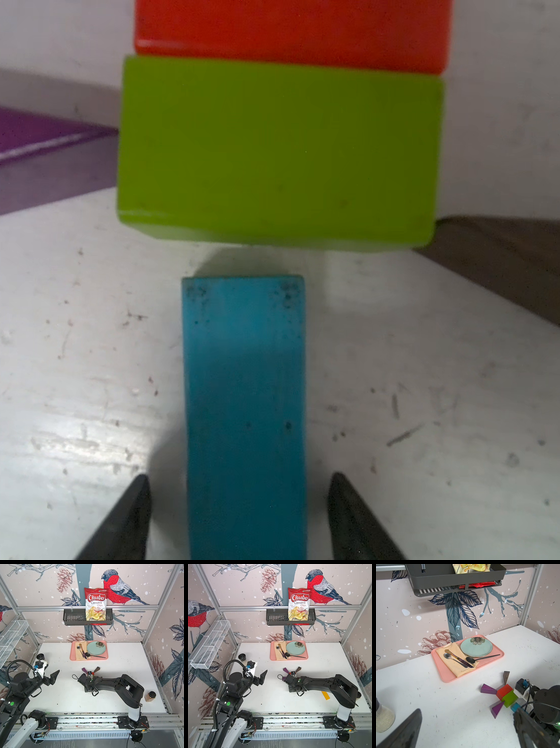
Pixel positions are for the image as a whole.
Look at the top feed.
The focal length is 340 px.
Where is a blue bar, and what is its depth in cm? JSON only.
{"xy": [246, 417], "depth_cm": 8.2}
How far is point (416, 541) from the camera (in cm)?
9.8
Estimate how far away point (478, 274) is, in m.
0.087
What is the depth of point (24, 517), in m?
0.098
